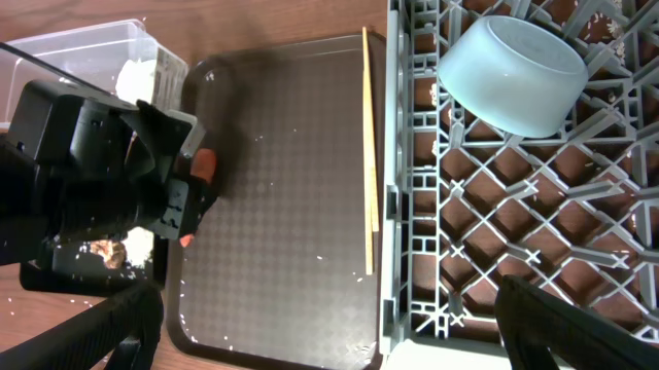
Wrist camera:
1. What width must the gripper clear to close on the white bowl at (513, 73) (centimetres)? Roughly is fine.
10
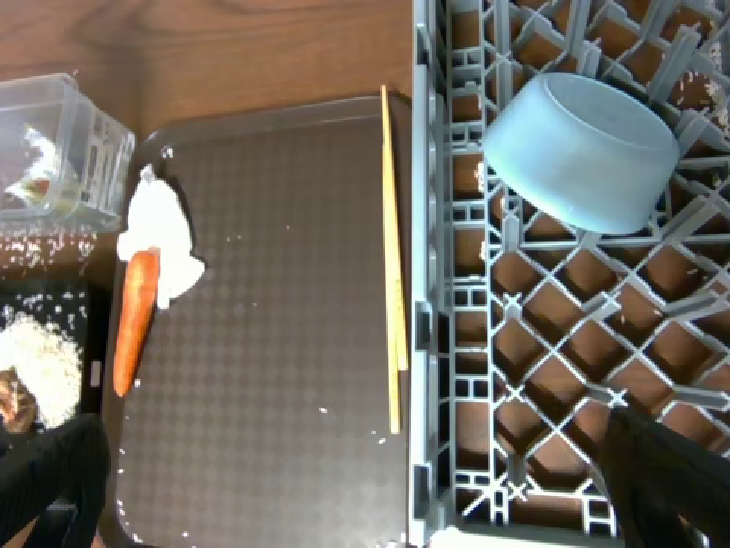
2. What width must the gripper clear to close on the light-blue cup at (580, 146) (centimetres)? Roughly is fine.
10
